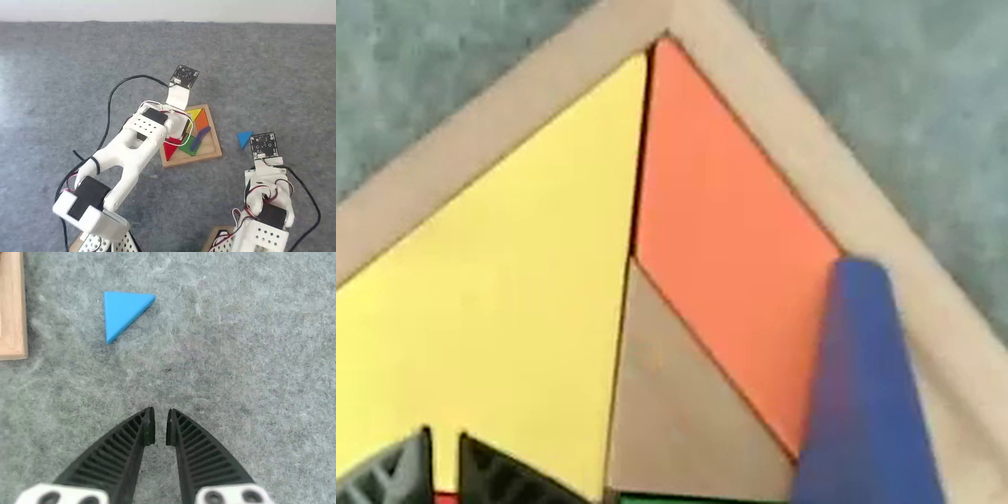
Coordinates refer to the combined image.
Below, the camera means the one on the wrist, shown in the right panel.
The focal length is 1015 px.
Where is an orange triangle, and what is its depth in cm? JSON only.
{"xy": [728, 234], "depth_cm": 14.5}
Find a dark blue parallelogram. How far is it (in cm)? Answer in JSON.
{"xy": [852, 471], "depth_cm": 12.4}
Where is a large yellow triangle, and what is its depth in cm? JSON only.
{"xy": [440, 323], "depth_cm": 14.3}
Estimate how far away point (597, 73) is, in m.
0.145
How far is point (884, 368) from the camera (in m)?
0.131
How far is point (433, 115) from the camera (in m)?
0.152
